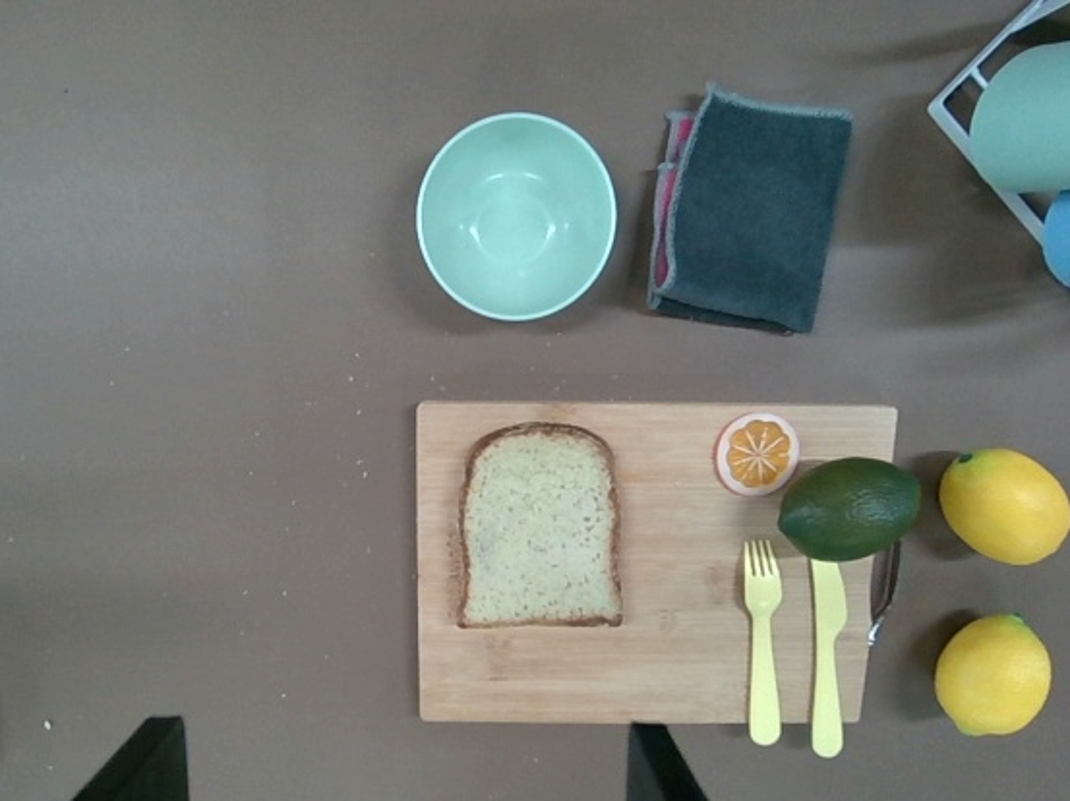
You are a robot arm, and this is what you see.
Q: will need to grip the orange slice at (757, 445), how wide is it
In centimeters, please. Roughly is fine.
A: 6 centimeters
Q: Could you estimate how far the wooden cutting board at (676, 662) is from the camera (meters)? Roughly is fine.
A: 0.55 meters
